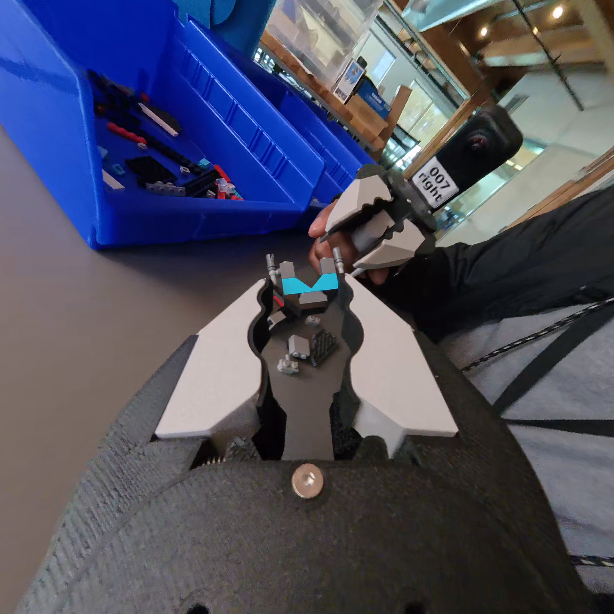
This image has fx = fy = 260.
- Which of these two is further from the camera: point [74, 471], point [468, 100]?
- It would be point [468, 100].
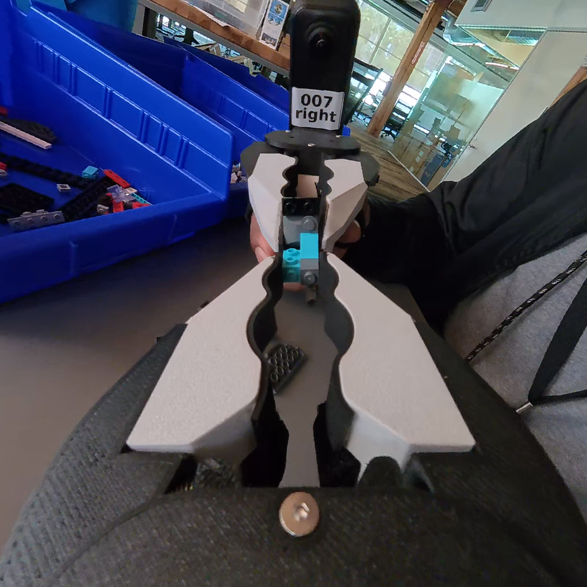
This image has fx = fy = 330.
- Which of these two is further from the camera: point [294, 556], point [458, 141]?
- It would be point [458, 141].
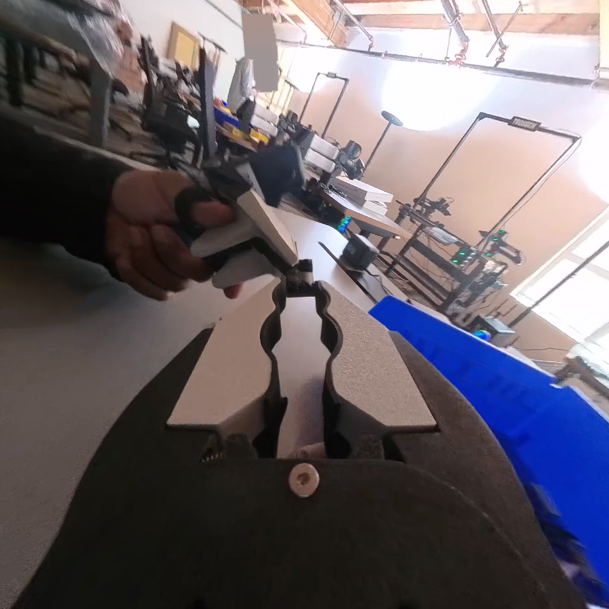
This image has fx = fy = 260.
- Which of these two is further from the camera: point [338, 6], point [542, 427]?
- It would be point [338, 6].
